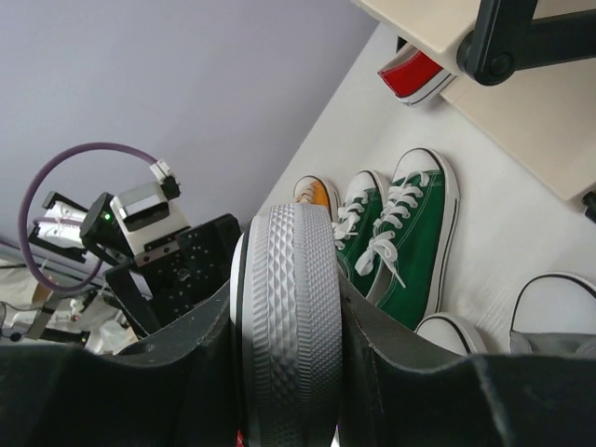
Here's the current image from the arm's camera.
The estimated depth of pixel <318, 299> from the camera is 9.2 centimetres.
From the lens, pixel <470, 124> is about 49.0 centimetres away.
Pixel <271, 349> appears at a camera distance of 8.6 centimetres.
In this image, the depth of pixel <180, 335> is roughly 8.1 centimetres.
